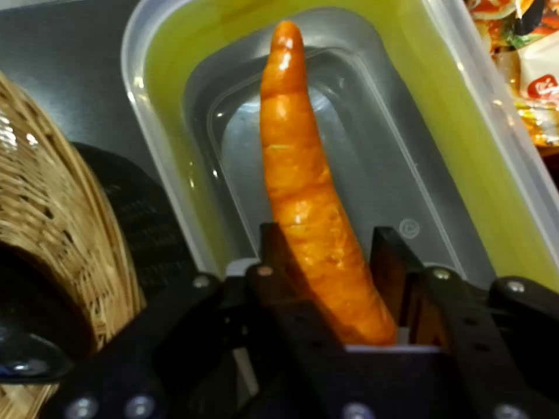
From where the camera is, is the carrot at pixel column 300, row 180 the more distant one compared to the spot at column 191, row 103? no
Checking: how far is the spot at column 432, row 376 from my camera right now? I'd say 9.0 cm.
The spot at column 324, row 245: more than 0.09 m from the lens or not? yes
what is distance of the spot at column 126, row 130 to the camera Close to 20.7 cm.
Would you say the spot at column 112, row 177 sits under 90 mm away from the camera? no
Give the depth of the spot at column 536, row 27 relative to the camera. 20.0 cm from the camera.
